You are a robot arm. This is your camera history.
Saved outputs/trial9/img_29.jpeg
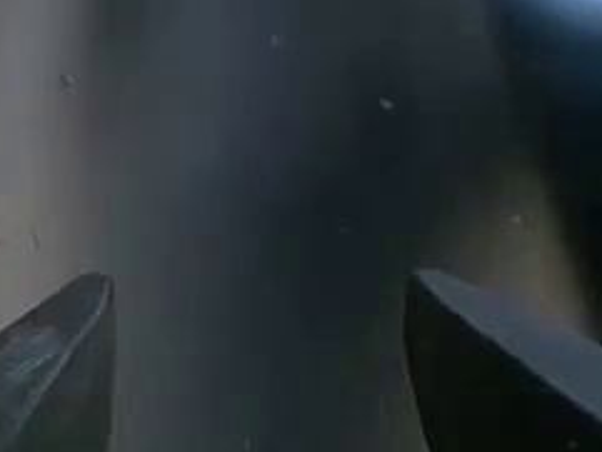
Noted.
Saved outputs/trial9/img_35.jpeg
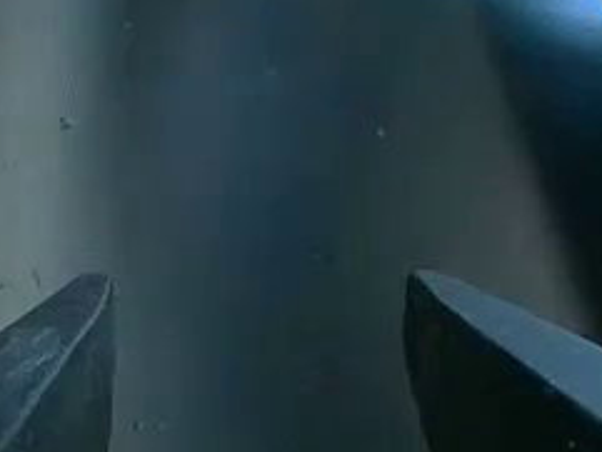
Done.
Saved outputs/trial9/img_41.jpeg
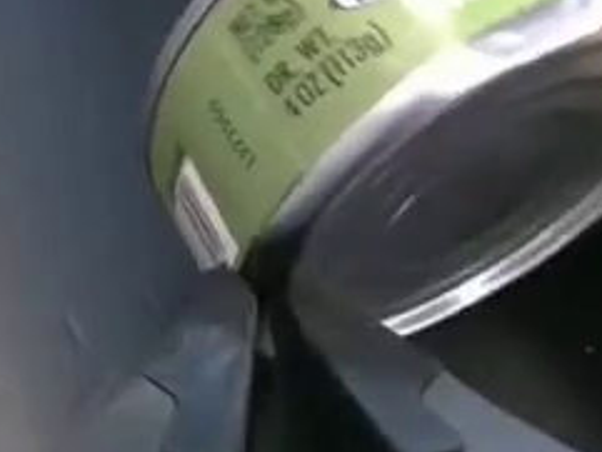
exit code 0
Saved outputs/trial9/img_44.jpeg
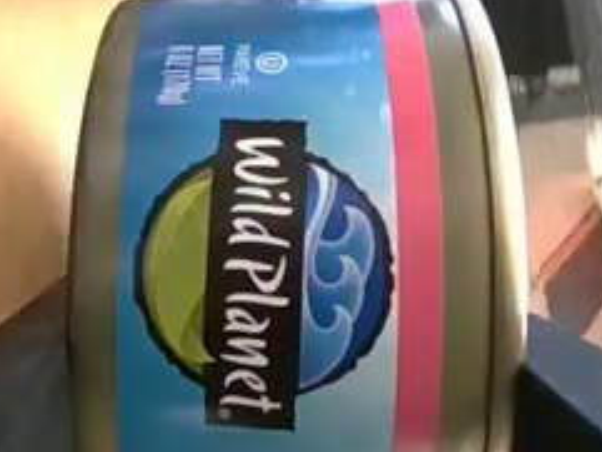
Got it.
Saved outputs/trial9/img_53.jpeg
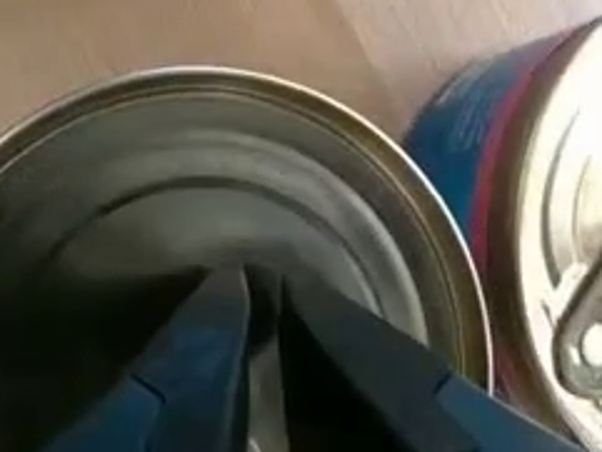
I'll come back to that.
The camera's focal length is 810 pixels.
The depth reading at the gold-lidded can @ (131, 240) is 3.9 in.
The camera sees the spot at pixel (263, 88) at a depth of 4.1 in.
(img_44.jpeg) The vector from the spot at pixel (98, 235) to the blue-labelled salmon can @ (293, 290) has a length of 0.8 in.
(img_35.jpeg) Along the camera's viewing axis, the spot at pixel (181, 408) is 7.8 in out.
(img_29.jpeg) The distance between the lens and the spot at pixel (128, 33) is 10.3 in.
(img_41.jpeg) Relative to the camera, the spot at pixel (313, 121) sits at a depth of 3.6 in.
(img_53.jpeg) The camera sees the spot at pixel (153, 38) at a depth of 5.6 in.
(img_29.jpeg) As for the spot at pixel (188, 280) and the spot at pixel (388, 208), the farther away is the spot at pixel (388, 208).
